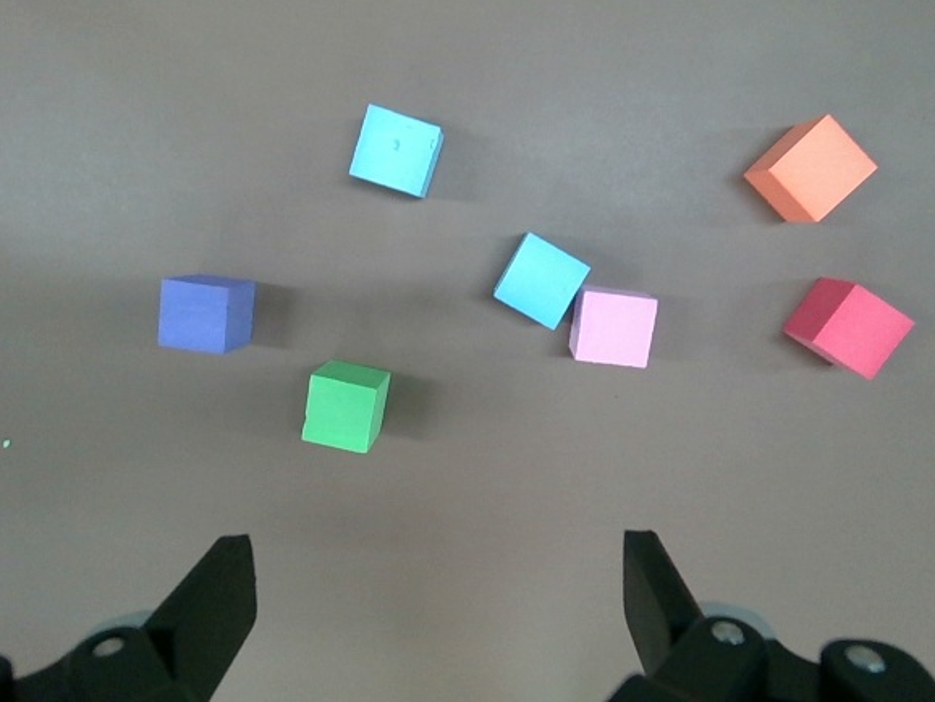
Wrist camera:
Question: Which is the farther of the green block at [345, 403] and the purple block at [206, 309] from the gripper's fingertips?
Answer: purple block

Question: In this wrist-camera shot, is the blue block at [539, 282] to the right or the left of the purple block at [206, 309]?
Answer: right

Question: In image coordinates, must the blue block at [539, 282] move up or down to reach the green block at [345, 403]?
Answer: down

